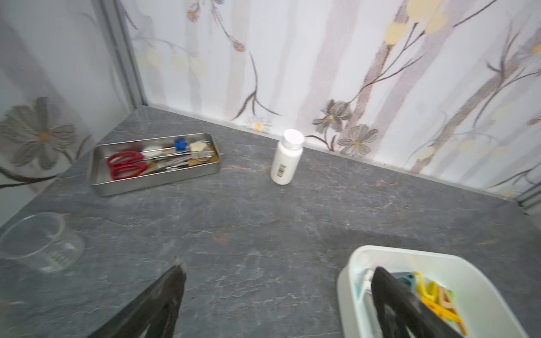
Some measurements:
> If the box at (410, 251) were pushed to the right in the image, would it end up nearer the photo's centre?
No.
> On a centred gripper, which side is a bumper pad against the grey metal tray at (158, 183) least needed, left or right?
Right.
